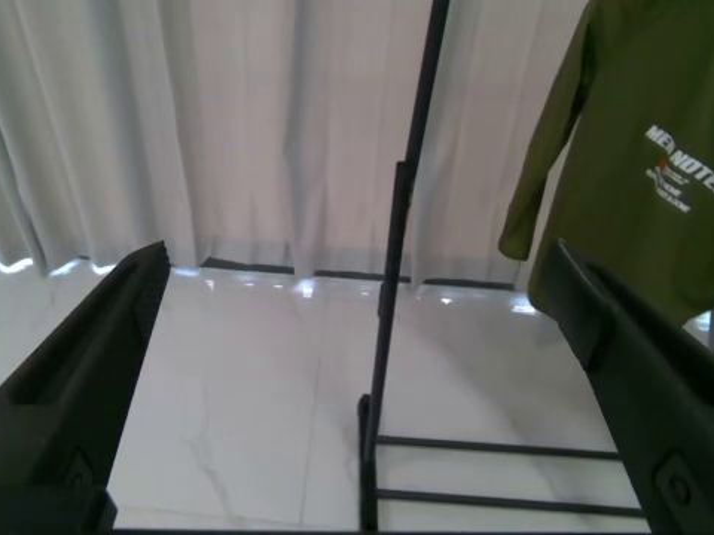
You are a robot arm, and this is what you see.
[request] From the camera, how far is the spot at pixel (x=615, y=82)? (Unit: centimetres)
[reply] It's about 74.8 centimetres away.
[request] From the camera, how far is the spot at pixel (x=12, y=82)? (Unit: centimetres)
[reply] It's about 129.3 centimetres away.
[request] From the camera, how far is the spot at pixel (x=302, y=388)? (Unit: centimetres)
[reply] It's about 132.5 centimetres away.
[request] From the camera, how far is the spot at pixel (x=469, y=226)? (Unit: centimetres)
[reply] It's about 168.2 centimetres away.
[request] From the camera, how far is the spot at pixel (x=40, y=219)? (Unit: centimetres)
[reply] It's about 152.4 centimetres away.
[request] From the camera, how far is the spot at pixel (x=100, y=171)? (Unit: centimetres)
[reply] It's about 147.5 centimetres away.
